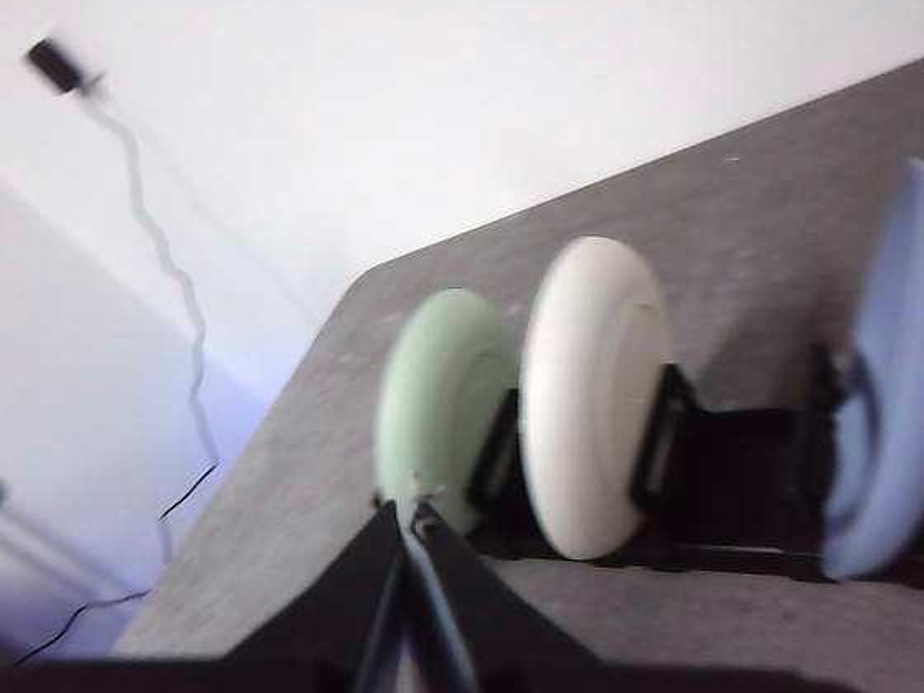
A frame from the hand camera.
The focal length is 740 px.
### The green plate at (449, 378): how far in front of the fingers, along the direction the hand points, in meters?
Roughly 0.359 meters.

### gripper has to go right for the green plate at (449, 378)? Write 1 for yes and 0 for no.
1

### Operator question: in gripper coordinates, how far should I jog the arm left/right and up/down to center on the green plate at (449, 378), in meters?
Right by 0.029 meters, down by 0.114 meters.

